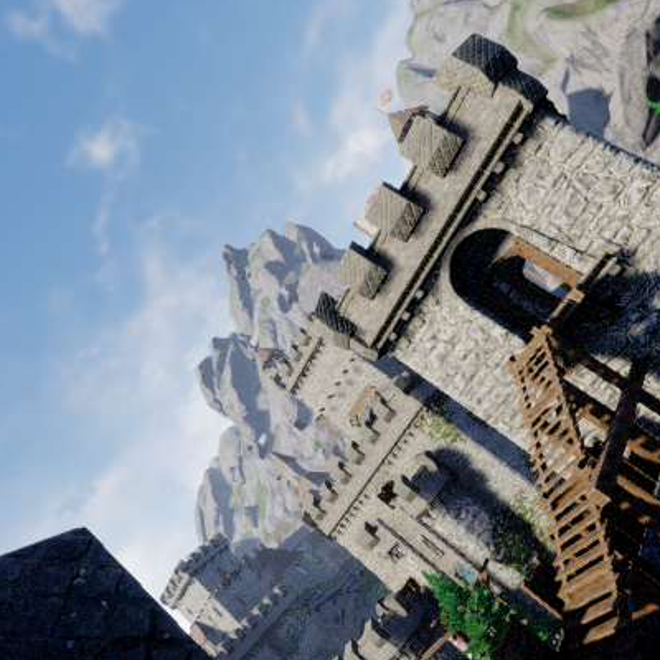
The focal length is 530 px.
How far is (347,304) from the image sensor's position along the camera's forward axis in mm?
22107

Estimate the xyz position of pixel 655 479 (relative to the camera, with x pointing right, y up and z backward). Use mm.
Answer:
(9965, -4715, -16793)

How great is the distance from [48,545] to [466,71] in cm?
1968

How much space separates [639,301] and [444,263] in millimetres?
6370

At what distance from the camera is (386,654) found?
46949 mm

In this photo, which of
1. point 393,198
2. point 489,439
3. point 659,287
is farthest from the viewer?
point 489,439

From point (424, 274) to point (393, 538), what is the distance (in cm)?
3644

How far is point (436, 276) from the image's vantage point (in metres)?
20.9

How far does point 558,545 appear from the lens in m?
12.4

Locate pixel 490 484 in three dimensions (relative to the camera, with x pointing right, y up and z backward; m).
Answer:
(14.55, -14.38, -48.52)

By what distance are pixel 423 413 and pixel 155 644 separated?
49764 millimetres

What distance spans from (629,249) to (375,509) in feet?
139

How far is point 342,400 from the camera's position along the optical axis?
219ft

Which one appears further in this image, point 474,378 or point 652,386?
point 474,378

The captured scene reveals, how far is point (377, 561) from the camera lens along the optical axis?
55.2 metres

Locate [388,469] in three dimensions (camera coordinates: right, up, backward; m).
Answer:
(5.77, -14.39, -53.01)

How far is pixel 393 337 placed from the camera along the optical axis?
21626 millimetres

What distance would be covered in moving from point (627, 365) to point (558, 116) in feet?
28.2

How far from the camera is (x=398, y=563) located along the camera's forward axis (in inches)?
2128

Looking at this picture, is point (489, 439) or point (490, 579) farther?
point (489, 439)

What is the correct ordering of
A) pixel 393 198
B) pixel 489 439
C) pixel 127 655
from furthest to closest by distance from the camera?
pixel 489 439 → pixel 393 198 → pixel 127 655

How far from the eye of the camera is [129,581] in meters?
2.34
